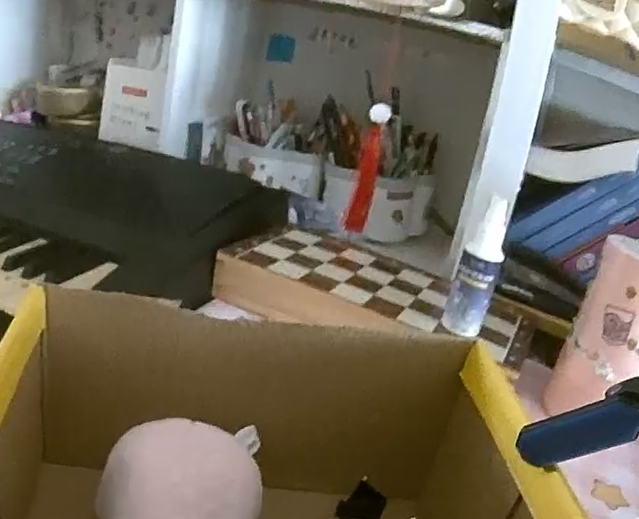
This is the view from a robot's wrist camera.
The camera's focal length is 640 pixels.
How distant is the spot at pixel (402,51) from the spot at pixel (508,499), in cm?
About 74.7 cm apart.
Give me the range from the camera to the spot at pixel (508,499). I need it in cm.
Somewhere near 26.8 cm.
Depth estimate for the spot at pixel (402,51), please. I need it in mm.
About 891 mm.
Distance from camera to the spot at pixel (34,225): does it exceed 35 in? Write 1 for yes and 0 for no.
0
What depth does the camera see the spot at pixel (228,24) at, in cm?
85.3 cm or so.
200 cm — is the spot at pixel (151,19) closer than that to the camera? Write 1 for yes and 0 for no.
1
